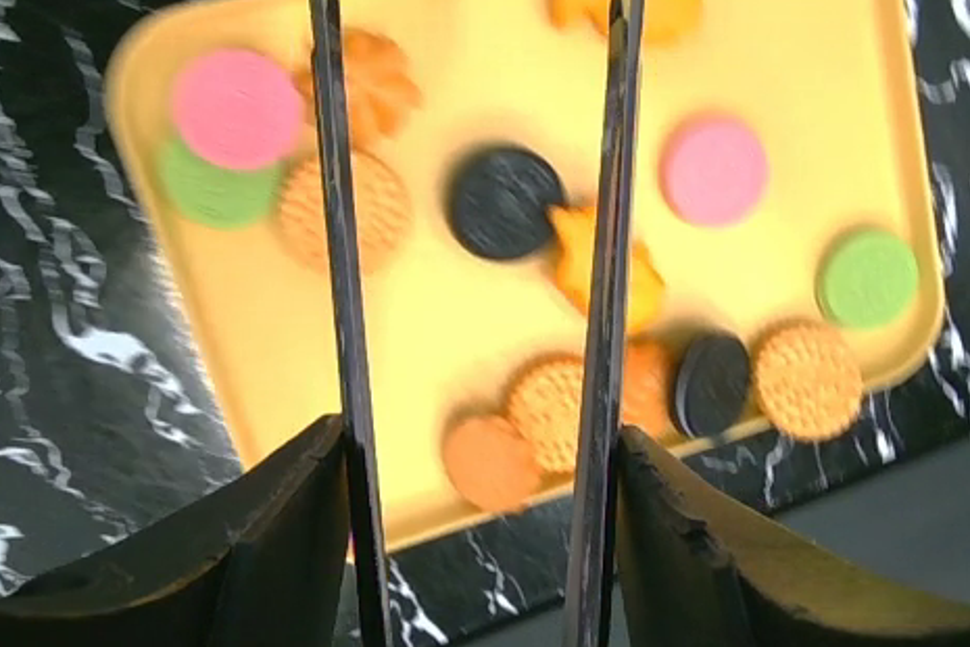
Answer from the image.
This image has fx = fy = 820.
> To keep a tool well away from the round black cookie located at 501,193, on which side of the pink cookie located at 236,109 should it wait, right or left in the image?
1) left
2) right
1
> Which side of the pink cookie located at 236,109 is the round black cookie located at 501,193 on, left or right?
1) left
2) right
2
